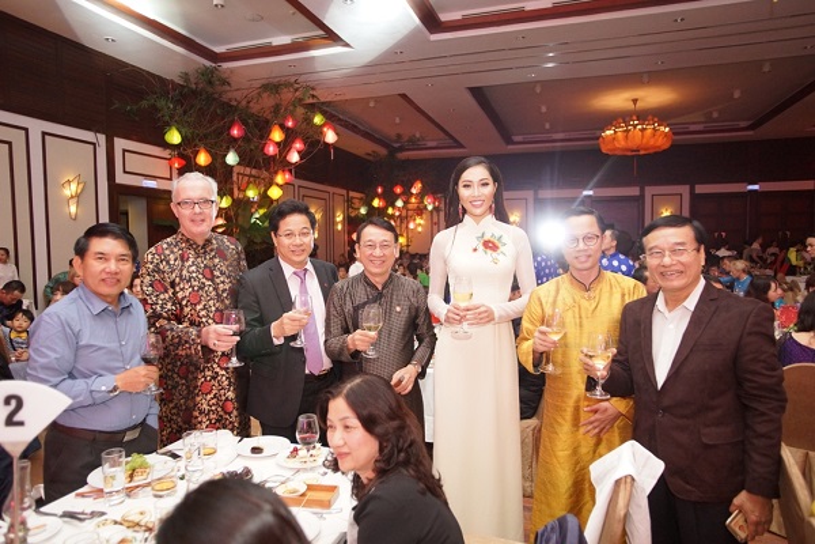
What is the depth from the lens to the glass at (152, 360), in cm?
176.0
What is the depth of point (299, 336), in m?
1.905
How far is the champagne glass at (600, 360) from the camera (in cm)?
162.0
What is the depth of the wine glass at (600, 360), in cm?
162.0
